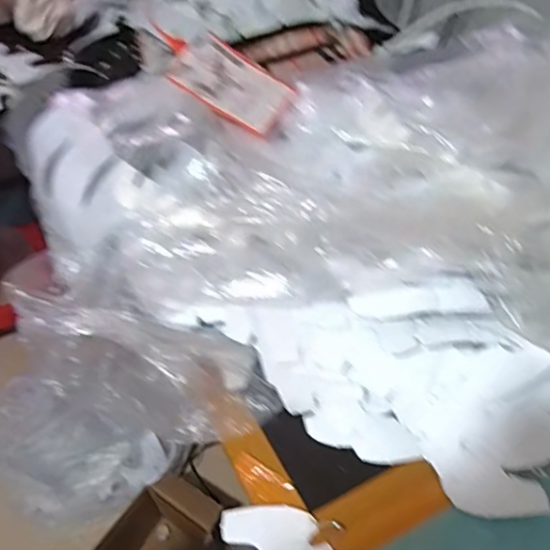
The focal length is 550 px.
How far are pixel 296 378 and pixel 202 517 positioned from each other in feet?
2.183

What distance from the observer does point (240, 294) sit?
39.2cm

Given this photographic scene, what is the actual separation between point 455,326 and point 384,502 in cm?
13.8

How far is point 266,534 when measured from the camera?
34.9 cm

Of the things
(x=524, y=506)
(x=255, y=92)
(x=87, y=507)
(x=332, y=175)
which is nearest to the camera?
(x=524, y=506)

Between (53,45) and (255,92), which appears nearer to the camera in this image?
(255,92)

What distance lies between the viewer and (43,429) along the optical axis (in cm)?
103.2

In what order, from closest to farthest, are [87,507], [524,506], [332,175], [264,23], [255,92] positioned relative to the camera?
[524,506] < [332,175] < [255,92] < [264,23] < [87,507]

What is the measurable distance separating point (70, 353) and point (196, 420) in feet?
0.359

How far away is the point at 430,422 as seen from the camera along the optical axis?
0.393 metres

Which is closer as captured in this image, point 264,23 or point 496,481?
point 496,481

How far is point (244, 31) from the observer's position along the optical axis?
713 mm

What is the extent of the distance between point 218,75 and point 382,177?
0.196 meters

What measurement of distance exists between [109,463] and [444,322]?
2.823 feet

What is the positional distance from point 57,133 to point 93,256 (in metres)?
0.122

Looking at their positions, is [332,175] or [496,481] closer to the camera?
[496,481]

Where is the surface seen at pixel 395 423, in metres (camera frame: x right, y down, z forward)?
(0.093, 0.115, 0.410)

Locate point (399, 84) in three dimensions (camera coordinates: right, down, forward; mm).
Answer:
(108, -163, 495)

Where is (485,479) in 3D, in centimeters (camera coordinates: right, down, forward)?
(14.9, 14.5, 37.0)

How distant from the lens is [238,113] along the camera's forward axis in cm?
51.8

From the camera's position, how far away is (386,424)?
404 mm

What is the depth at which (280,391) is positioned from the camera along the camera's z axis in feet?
1.348

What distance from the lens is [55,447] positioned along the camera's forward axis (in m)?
1.033
